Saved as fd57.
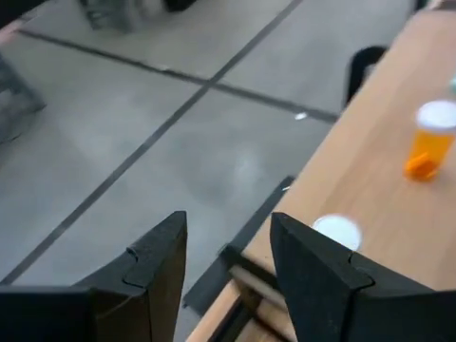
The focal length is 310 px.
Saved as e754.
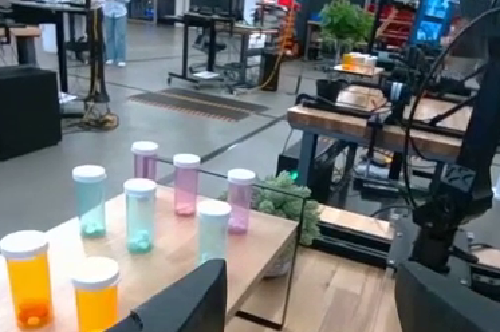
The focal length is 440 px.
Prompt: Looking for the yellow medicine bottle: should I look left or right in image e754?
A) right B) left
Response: B

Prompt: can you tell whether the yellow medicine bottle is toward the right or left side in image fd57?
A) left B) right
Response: B

